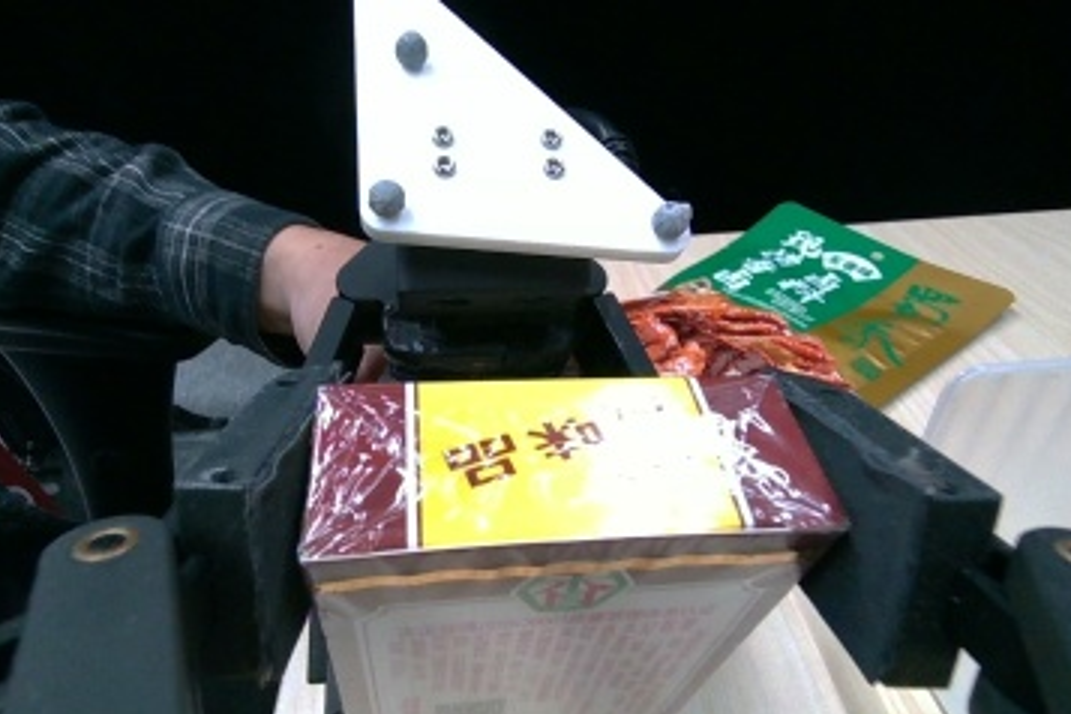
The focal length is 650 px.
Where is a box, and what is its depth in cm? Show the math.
Position in the image: (568, 526)
Edge pixels: (301, 553), (826, 545)
Span in the image = sqrt((826 - 301)**2 + (553 - 545)**2) = 525 px
Actual span ~ 6.0 cm
Depth = focal length * actual span / span in the image = 650 * 6.0 / 525 = 7.4 cm
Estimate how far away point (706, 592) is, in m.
0.08
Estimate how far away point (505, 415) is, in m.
0.08
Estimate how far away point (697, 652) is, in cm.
9.6
